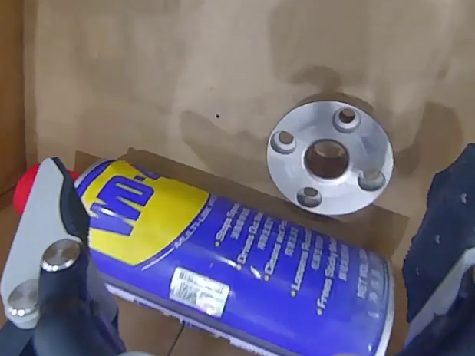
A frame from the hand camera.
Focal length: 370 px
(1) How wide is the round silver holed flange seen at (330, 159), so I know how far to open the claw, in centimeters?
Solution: My estimate is 5.7 cm.
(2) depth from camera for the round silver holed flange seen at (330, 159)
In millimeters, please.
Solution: Close to 173 mm.
